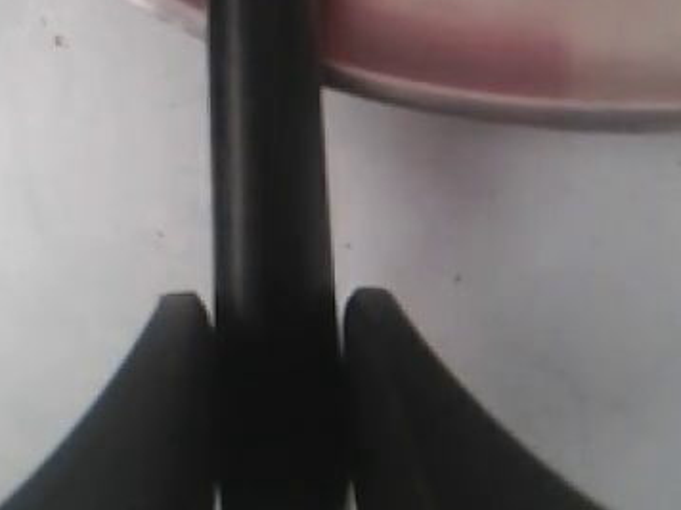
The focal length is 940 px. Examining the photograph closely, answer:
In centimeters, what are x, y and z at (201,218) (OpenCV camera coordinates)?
(-2.3, -0.6, 15.7)

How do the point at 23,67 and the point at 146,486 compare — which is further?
the point at 23,67

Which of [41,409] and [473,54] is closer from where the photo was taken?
[473,54]

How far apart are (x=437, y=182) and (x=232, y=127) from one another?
43 mm

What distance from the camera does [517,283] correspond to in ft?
0.474

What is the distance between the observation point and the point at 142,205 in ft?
0.531

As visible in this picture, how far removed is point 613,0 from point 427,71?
0.024m

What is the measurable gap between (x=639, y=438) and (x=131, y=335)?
0.084 m

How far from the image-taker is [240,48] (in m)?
0.111

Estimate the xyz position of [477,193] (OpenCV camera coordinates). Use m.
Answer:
(0.020, -0.009, 0.142)

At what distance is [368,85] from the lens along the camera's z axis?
0.125 metres

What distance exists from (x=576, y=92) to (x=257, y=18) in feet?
0.132

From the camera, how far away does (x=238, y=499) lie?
7.8 centimetres

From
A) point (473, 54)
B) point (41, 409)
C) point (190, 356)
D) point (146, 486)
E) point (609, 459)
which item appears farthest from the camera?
point (41, 409)

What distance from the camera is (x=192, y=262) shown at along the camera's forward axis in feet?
0.524

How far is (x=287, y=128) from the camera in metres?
0.110

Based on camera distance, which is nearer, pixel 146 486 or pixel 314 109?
pixel 146 486

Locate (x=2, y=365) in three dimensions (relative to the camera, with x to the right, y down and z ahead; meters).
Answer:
(-0.065, 0.021, 0.179)

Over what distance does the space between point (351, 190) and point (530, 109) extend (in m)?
0.037

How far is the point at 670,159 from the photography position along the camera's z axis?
0.134 meters

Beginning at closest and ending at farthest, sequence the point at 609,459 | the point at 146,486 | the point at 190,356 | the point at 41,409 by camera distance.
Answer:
the point at 146,486 → the point at 190,356 → the point at 609,459 → the point at 41,409

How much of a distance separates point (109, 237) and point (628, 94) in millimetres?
92

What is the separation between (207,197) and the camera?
15.6 centimetres
